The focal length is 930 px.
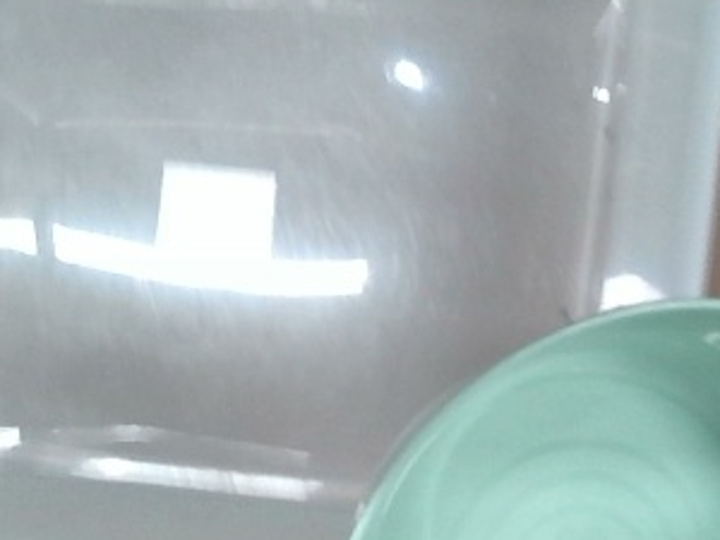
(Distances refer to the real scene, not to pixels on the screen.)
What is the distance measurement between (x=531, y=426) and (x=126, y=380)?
0.226m

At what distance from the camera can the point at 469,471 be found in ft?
0.625

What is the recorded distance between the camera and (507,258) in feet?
1.199

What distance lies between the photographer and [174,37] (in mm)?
377

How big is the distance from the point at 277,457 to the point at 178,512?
4.7 cm

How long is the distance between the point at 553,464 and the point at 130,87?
254 millimetres

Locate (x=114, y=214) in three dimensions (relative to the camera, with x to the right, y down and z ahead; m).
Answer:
(-0.098, -0.022, 0.376)

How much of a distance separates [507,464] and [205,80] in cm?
23.6

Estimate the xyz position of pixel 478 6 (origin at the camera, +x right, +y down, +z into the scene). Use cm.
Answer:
(4.7, -10.3, 37.0)

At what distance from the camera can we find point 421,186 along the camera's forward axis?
36.9 centimetres

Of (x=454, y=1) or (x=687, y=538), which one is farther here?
(x=454, y=1)

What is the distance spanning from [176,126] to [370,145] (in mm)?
78

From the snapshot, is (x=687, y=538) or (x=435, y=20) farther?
(x=435, y=20)

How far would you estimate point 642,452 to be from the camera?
0.190 metres

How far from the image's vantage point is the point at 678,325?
6.46 inches

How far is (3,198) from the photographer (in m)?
0.379

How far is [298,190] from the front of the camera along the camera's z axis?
372mm

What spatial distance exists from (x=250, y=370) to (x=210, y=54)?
0.127m

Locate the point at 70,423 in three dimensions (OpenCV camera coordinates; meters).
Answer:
(-0.116, 0.062, 0.375)

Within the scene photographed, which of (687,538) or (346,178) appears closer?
(687,538)

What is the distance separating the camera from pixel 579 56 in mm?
367
